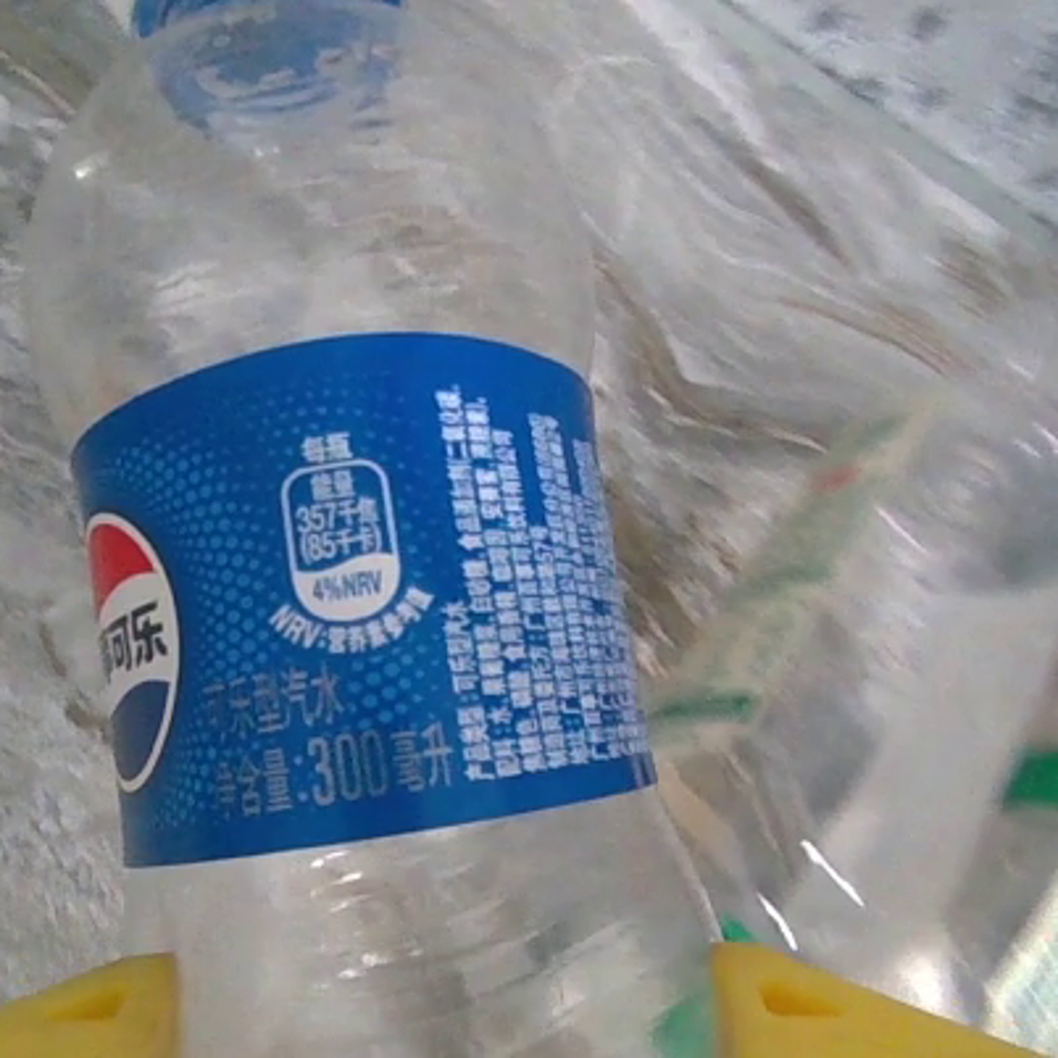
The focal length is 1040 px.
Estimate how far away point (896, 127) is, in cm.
35.0
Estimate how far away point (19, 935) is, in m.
0.18
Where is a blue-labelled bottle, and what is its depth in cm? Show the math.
Pixel: (309, 272)
Edge pixels: (107, 674), (619, 591)
Size in pixels = √((619 - 107)² + (674 - 591)²) = 519 px
True size ≈ 4.8 cm
Distance from the camera = focal length × true size / size in pixels = 1040 × 4.8 / 519 = 9.6 cm
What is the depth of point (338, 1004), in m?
0.08
